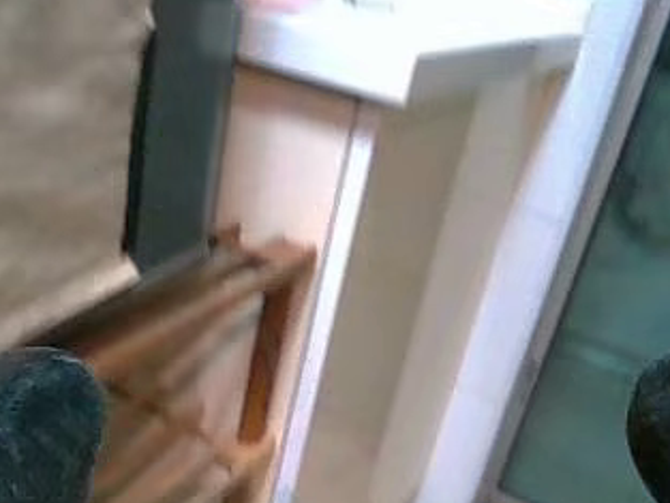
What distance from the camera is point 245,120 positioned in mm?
673

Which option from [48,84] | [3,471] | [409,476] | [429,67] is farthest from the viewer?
[409,476]

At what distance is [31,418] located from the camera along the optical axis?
0.080 metres

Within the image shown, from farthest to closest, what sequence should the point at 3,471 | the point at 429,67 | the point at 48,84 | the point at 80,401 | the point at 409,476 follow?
the point at 409,476, the point at 429,67, the point at 48,84, the point at 80,401, the point at 3,471

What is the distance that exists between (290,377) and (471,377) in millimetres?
496

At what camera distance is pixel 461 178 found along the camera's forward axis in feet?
2.860

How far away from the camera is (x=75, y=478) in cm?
9.1

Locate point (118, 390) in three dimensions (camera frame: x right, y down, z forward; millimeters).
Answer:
(-196, 126, 767)

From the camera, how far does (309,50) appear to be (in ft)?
2.047

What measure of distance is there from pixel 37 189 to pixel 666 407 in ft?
1.134

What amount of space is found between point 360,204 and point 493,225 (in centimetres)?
41.4

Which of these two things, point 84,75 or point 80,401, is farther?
point 84,75

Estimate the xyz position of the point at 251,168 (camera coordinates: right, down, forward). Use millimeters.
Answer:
(-66, -65, 683)

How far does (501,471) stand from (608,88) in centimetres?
62.6

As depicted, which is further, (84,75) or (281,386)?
(281,386)

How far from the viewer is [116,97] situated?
424 millimetres

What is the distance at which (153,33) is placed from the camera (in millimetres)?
438

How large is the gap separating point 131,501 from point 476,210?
49.7cm

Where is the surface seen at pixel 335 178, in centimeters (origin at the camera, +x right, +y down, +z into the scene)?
(-0.1, -5.4, 66.2)

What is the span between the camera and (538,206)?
3.547 feet

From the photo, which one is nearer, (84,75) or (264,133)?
(84,75)

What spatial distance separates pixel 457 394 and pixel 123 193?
31.80 inches

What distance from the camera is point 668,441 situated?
0.300ft
